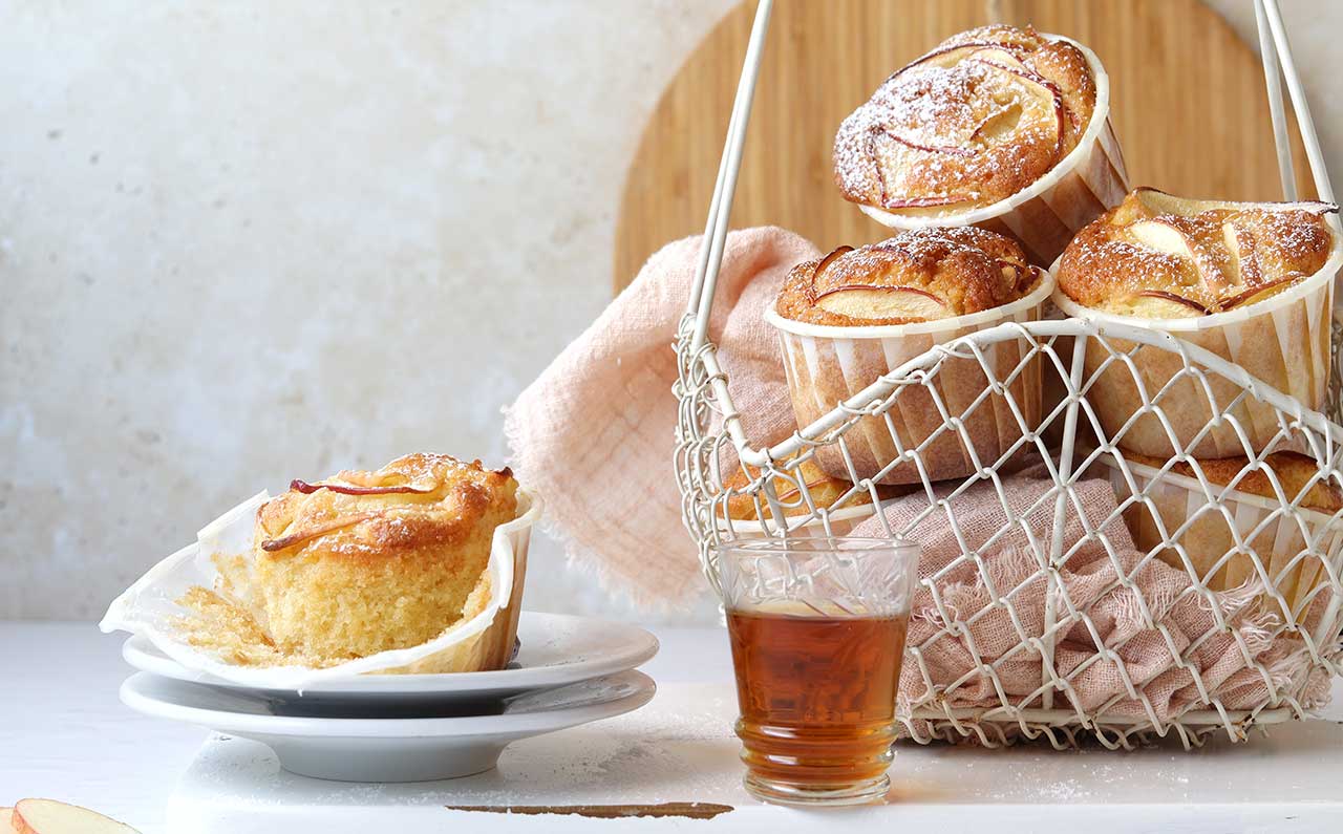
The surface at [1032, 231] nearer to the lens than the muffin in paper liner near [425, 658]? No.
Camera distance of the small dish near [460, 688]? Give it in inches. It's about 23.9in away.
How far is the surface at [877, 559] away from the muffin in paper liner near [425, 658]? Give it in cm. 13.8cm or so.
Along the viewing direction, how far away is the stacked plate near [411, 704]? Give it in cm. Somewhere near 64.1cm.
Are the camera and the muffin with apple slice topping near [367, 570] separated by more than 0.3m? Yes.
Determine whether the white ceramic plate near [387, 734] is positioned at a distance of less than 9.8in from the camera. No.
